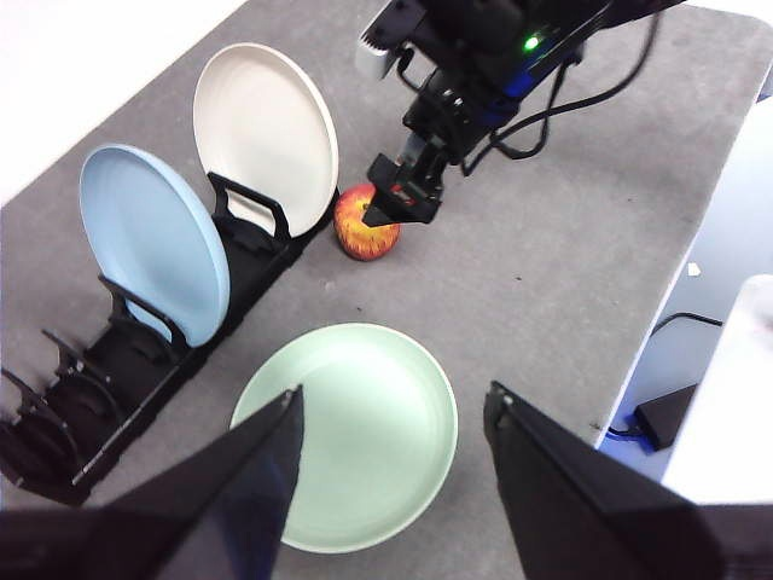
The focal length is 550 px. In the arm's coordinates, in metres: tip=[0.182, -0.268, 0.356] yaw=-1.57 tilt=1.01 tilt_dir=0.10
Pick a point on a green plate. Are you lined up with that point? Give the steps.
Green plate: pixel (348, 439)
Spot straight below the gripper: below the image
Error right in the image ≈ -0.098 m
Error up in the image ≈ 0.130 m
Image right, in the arm's axes = (cos(yaw), sin(yaw)) = (cos(-1.57), sin(-1.57)) = (0.001, -1.000)
Image up, in the arm's axes = (-sin(yaw), cos(yaw)) = (1.000, 0.001)
Move = error right × image right + error up × image up = -0.098 × (0.001, -1.000) + 0.130 × (1.000, 0.001) = (0.130, 0.098) m
Goal = tip + move = (0.182, -0.268) + (0.130, 0.098) = (0.312, -0.170) m
Length of the move = √(0.130² + 0.098²) = 0.163 m
Lined up (within 0.02 m)? 0.163 ≥ 0.02, so no
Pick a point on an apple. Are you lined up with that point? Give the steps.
Apple: pixel (362, 228)
Spot straight below the gripper: below the image
Error right in the image ≈ -0.076 m
Error up in the image ≈ 0.321 m
Image right, in the arm's axes = (cos(yaw), sin(yaw)) = (cos(-1.57), sin(-1.57)) = (0.001, -1.000)
Image up, in the arm's axes = (-sin(yaw), cos(yaw)) = (1.000, 0.001)
Move = error right × image right + error up × image up = -0.076 × (0.001, -1.000) + 0.321 × (1.000, 0.001) = (0.321, 0.076) m
Goal = tip + move = (0.182, -0.268) + (0.321, 0.076) = (0.503, -0.192) m
Length of the move = √(0.321² + 0.076²) = 0.330 m
Lined up (within 0.02 m)? 0.330 ≥ 0.02, so no
